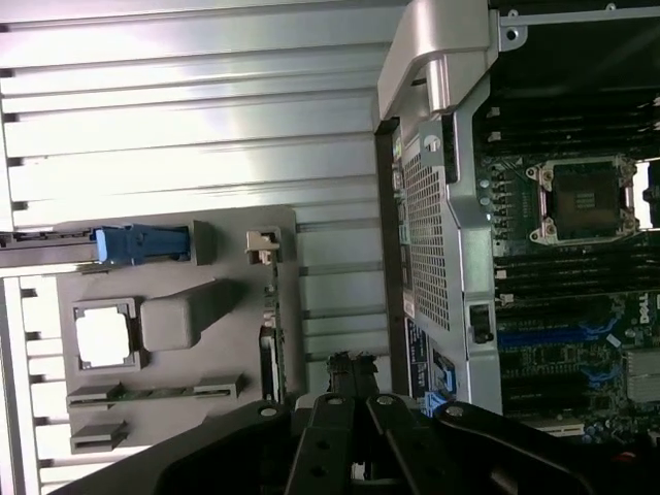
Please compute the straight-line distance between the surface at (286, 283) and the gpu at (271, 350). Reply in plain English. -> Roughly 3.4 in in a straight line.
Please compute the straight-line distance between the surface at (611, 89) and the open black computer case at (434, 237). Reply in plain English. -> Roughly 9.5 in in a straight line.
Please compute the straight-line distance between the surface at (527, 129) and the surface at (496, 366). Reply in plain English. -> Roughly 9.2 in in a straight line.
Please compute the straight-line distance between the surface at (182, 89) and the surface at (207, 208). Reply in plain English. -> Roughly 4.4 in in a straight line.
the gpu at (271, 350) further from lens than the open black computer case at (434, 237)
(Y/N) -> Y
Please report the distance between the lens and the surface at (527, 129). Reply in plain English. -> Estimated at 13.7 in.
